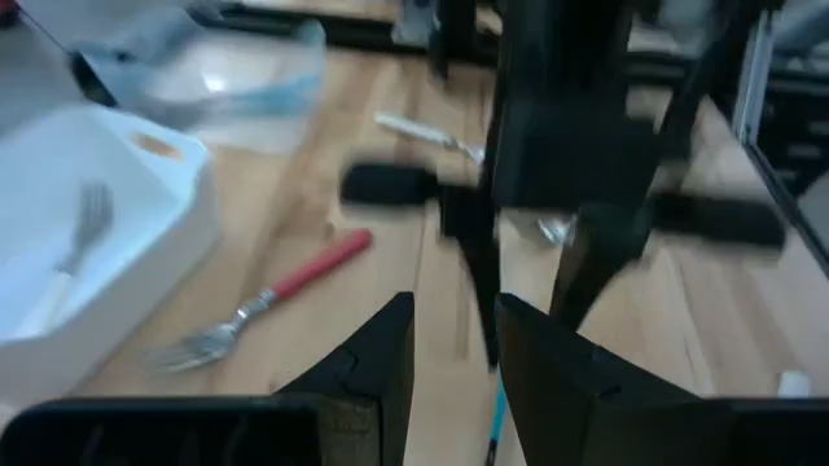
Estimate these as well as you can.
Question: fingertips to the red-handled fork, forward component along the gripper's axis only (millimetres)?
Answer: 178 millimeters in the pointing direction.

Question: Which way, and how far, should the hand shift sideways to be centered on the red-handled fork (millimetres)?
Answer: Looks like 124 millimeters to the left.

